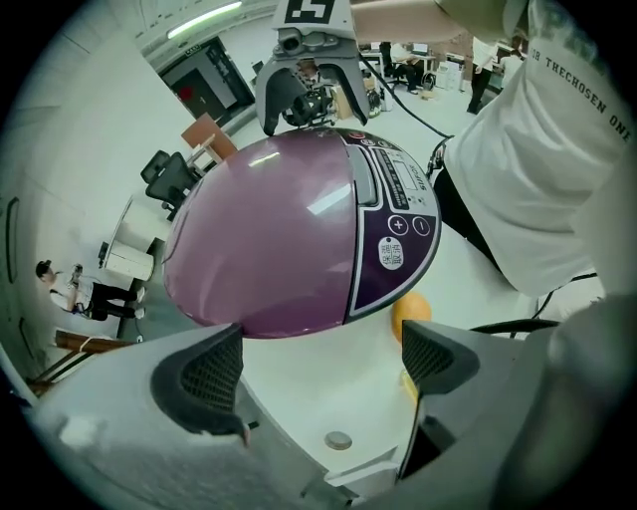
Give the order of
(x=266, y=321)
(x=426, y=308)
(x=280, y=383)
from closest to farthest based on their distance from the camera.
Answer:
(x=266, y=321), (x=426, y=308), (x=280, y=383)

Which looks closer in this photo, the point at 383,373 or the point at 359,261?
the point at 359,261

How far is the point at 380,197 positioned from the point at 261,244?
0.299 feet

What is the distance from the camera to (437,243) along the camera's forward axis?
0.319ft

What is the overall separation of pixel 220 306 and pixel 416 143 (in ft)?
6.685

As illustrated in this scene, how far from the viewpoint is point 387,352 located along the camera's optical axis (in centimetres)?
23.5

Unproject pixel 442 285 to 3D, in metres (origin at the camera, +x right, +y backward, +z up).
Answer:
(0.245, -0.249, -0.070)

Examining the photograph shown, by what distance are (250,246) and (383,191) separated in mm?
105

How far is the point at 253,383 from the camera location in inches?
10.40

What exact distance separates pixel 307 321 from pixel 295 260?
39mm

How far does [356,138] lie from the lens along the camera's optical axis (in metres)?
0.142

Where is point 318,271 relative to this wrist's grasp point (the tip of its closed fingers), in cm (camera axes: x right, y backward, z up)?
(-1.0, 1.9, 4.1)

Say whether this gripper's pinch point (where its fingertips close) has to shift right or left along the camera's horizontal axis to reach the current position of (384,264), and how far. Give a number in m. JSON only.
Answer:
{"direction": "right", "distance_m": 0.033}

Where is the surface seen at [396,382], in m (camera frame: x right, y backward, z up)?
(0.143, -0.209, -0.249)

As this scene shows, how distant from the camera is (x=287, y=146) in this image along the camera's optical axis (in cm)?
11.3

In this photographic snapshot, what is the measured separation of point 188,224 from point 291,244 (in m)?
0.102

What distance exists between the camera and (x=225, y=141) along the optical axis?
5.274 ft

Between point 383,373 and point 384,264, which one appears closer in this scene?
point 384,264

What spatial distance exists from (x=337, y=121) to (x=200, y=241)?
255.7 cm

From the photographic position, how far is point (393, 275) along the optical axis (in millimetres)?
89

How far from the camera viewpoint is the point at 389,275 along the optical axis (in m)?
0.089

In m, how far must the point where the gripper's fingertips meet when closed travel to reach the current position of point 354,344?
0.200

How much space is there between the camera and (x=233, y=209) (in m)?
0.099

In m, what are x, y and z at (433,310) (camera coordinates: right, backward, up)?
(0.218, -0.238, -0.115)

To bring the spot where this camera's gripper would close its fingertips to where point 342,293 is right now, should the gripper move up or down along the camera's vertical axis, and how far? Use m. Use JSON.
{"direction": "up", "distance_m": 0.028}

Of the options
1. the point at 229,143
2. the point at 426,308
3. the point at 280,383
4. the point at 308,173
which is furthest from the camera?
the point at 229,143

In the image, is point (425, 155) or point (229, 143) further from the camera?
point (229, 143)
